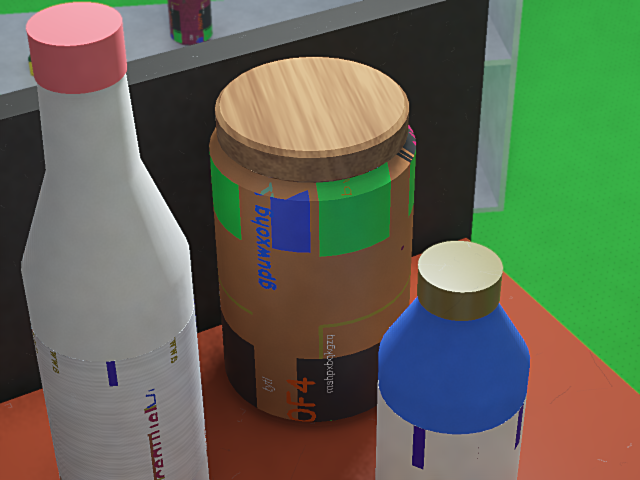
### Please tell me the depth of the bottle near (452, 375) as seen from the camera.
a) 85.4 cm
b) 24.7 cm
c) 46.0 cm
c

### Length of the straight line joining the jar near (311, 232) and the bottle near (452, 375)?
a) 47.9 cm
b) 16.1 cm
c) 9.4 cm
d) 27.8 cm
c

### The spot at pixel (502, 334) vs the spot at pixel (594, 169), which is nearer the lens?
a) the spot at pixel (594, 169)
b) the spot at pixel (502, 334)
b

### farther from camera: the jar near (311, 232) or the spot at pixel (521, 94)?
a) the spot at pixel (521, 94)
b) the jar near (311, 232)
a

